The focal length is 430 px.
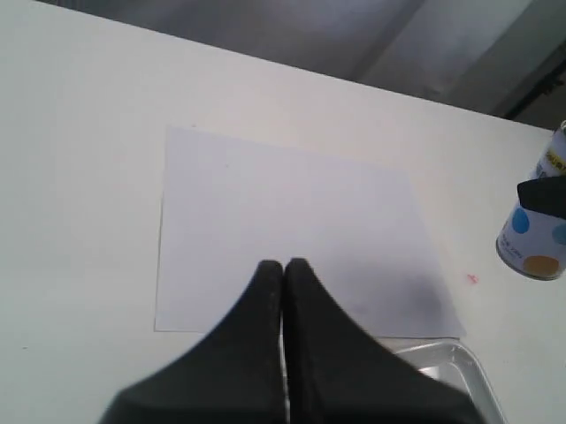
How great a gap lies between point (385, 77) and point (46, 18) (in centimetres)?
58.1

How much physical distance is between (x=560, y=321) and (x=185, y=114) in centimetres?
50.7

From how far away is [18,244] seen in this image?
0.357m

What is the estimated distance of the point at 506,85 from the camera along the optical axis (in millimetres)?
979

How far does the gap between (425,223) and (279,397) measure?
1.718 feet

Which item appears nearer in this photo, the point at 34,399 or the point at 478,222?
the point at 34,399

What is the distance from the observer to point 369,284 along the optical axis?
460 mm

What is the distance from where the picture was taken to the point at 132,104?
48.4cm

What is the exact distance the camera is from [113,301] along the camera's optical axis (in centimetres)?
35.8

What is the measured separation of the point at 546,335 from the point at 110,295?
47.5 centimetres

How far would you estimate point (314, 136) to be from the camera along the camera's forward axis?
566mm

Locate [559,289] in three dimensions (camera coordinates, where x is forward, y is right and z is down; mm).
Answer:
(558, 352, 123)

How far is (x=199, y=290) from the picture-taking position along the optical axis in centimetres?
39.0

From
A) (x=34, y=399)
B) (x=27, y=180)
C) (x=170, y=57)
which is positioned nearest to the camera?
(x=34, y=399)

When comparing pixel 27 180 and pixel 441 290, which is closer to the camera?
pixel 27 180

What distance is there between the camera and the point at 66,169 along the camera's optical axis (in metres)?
0.411

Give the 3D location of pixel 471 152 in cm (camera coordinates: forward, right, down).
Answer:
(67.8, 29.4, -6.2)
